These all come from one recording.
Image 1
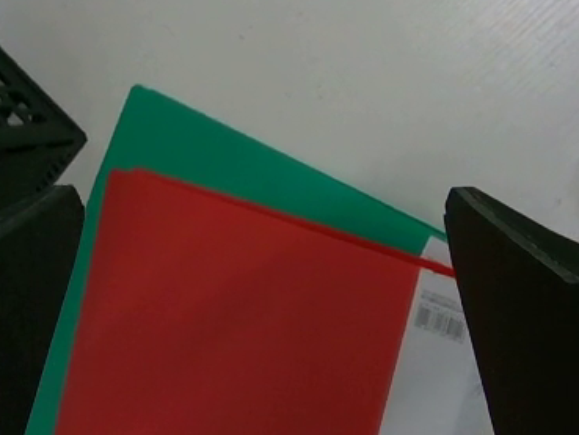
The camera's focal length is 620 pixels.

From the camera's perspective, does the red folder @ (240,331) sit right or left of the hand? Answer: left
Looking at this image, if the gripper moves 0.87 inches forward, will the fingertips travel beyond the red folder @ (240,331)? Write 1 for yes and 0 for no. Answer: 0
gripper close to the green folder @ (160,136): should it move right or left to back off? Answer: right
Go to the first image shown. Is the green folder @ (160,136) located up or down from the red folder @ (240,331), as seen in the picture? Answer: up
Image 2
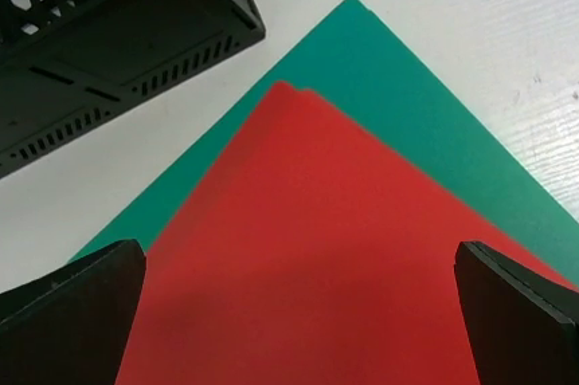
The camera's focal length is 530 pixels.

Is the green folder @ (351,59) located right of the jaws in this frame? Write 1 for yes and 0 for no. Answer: 1
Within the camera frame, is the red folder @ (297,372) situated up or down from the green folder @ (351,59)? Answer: down
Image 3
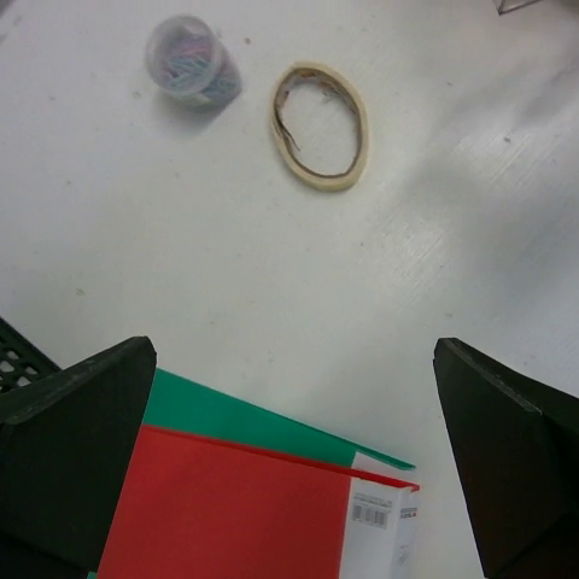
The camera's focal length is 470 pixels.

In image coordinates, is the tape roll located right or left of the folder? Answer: right
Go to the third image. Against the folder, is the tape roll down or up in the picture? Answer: up
